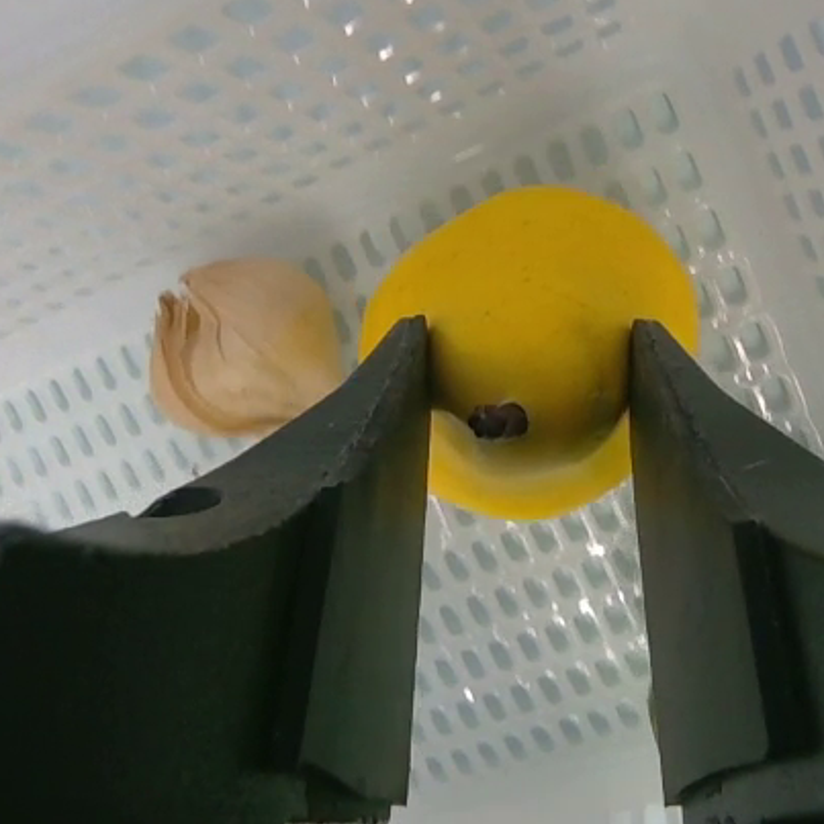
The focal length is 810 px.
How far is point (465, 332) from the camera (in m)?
0.132
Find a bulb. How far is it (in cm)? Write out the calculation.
Pixel: (238, 346)
Edges: (150, 347), (340, 347)
Size in pixels = 340 − 150 = 190 px
Real size ≈ 4.5 cm
Depth = focal length × real size / size in pixels = 810 × 4.5 / 190 = 19.2 cm
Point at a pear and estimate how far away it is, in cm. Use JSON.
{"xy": [532, 279], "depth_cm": 13.4}
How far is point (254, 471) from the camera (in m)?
0.081
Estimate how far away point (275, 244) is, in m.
0.215
